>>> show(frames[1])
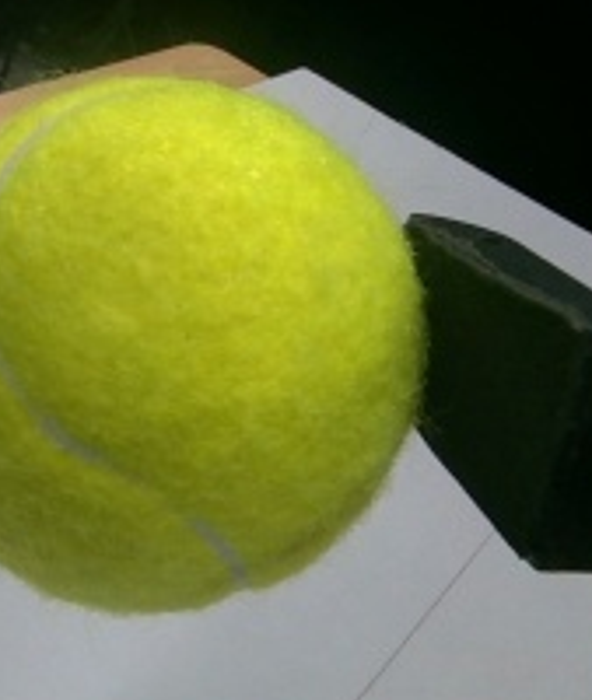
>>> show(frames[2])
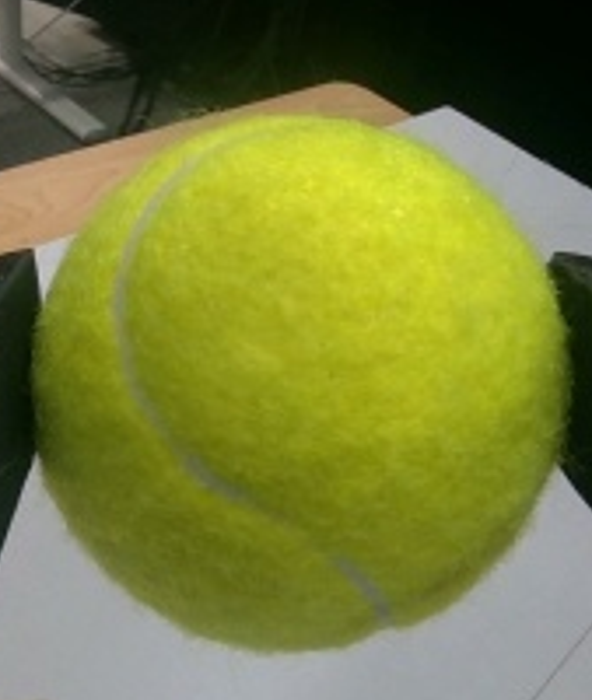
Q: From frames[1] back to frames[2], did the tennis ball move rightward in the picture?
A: yes
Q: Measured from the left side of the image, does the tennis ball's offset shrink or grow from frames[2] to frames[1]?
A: shrink
